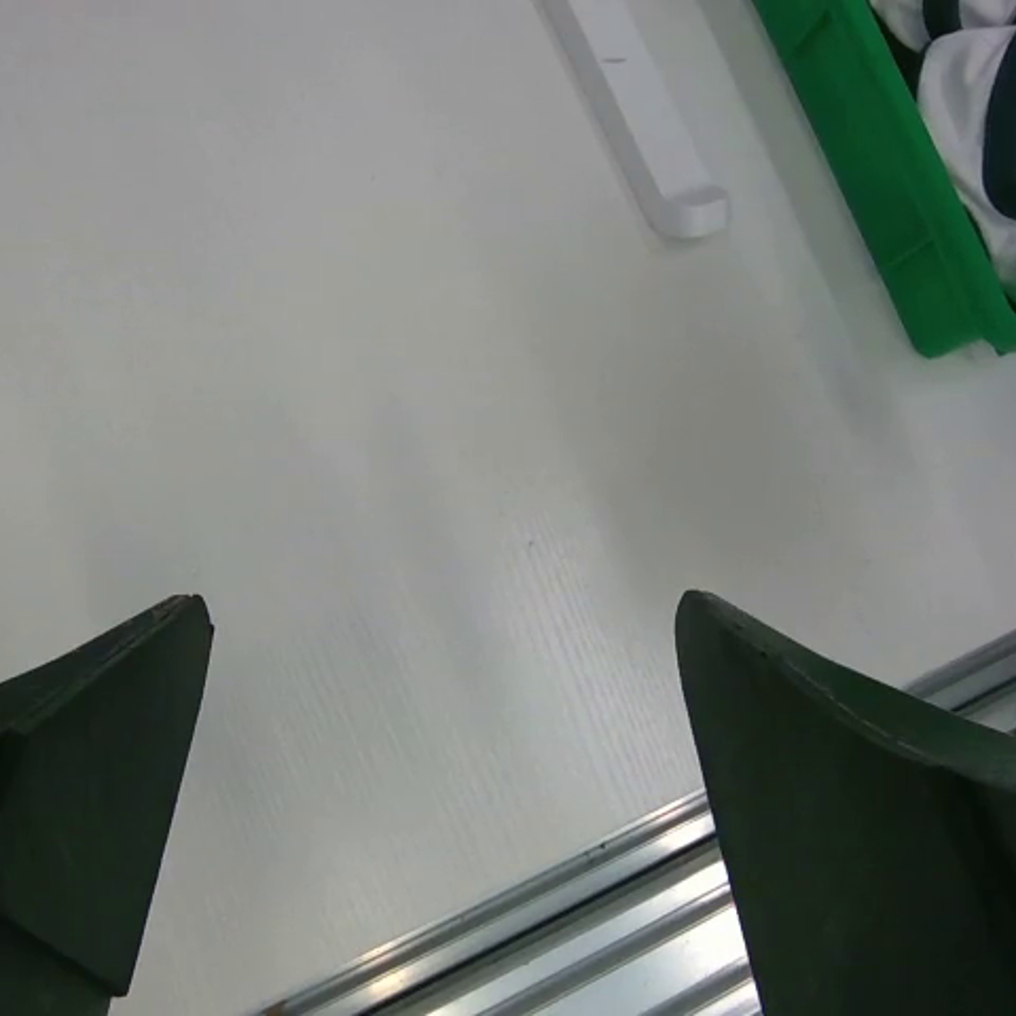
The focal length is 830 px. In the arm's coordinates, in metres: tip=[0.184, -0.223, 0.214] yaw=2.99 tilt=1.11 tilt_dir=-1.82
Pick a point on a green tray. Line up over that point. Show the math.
Green tray: pixel (858, 100)
Going straight down, the gripper lands at: (354, 665)
Offset right in the image: about 0.230 m
Offset up in the image: about 0.266 m
Image right, in the arm's axes = (cos(yaw), sin(yaw)) = (cos(2.99), sin(2.99)) = (-0.989, 0.151)
Image up, in the arm's axes = (-sin(yaw), cos(yaw)) = (-0.151, -0.989)
Move = offset right * image right + offset up * image up = 0.230 * (-0.989, 0.151) + 0.266 * (-0.151, -0.989) = (-0.268, -0.228) m
New position = tip + move = (0.184, -0.223) + (-0.268, -0.228) = (-0.084, -0.451) m
Length of the move = sqrt((-0.268)^2 + (-0.228)^2) = 0.352 m
Lined up before the move (within 0.02 m)? 0.352 >= 0.02, so no
